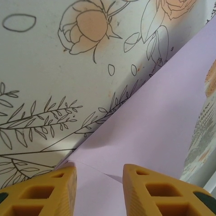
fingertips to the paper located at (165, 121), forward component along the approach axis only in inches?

1.9

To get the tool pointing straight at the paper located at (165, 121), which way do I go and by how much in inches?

right by 2.0, up by 0.2

